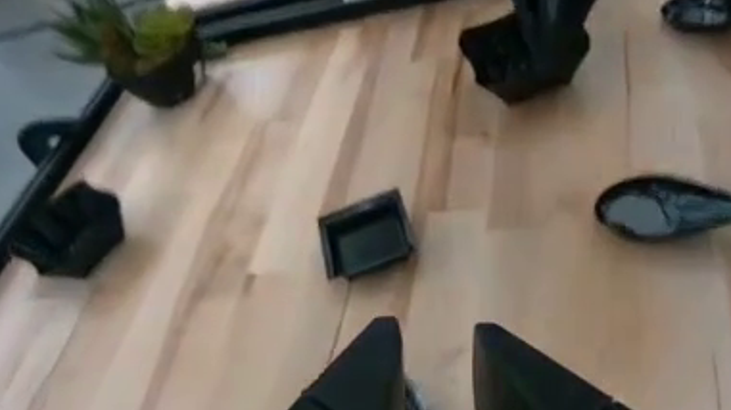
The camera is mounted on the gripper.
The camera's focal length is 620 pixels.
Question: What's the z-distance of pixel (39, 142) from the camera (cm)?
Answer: That's 67.8 centimetres.

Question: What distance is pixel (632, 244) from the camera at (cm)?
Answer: 35.7 centimetres.

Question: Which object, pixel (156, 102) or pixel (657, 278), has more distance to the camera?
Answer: Pixel (156, 102) sits farther back.

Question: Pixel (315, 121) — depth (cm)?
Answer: Looks like 55.6 centimetres.

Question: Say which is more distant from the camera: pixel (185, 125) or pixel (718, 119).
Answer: Pixel (185, 125), I'd say.

